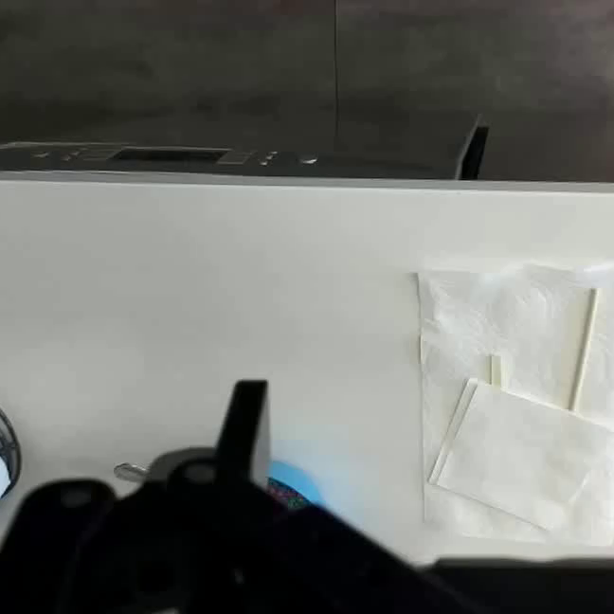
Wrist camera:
I'm about to grab the thin white napkin near <522, 453>. How wide is it?
about 0.124 m
I'd like the distance from the camera to the thin white napkin near <522, 453>.
about 0.634 m
